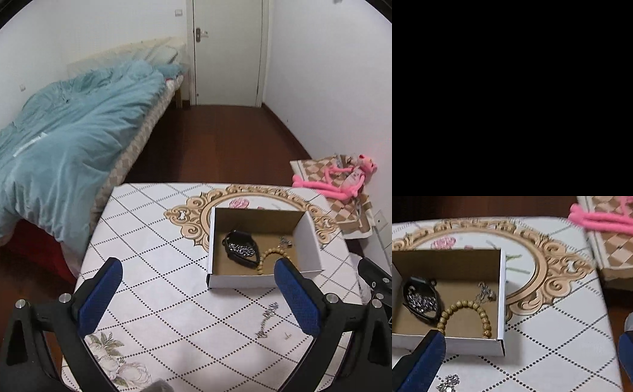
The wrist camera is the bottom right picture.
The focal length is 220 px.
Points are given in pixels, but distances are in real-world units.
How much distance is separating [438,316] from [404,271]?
0.093 m

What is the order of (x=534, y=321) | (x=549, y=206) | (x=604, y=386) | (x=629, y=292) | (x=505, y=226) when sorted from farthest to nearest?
(x=549, y=206) → (x=629, y=292) → (x=505, y=226) → (x=534, y=321) → (x=604, y=386)

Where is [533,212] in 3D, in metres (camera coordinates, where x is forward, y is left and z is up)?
(1.078, -0.104, 0.417)

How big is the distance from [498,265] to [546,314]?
93mm

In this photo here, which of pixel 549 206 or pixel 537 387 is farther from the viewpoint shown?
pixel 549 206

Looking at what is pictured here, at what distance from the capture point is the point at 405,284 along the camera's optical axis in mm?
296

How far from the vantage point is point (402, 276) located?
1.057ft

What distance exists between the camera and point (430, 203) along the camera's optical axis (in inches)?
44.10

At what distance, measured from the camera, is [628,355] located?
0.306ft

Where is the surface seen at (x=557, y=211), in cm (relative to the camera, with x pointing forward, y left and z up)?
(108.4, -23.3, 42.9)

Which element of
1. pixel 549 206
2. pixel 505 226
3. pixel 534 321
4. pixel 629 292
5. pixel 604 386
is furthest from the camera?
pixel 549 206

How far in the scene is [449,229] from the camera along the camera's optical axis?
0.389 meters

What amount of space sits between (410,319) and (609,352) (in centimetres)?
28.2

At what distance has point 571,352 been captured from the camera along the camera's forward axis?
0.902 ft

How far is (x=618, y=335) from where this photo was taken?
28.67 inches

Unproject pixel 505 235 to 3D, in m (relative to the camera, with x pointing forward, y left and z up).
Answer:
(0.380, 0.012, 0.102)

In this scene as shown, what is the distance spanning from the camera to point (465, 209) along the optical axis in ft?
3.565

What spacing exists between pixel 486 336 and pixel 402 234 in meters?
0.268

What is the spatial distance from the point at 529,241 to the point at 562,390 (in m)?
0.246

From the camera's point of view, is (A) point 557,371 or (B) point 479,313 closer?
(A) point 557,371

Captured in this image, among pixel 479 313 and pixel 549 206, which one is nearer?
pixel 479 313

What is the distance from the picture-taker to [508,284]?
0.329 metres

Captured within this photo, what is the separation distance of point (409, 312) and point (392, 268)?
7.2cm
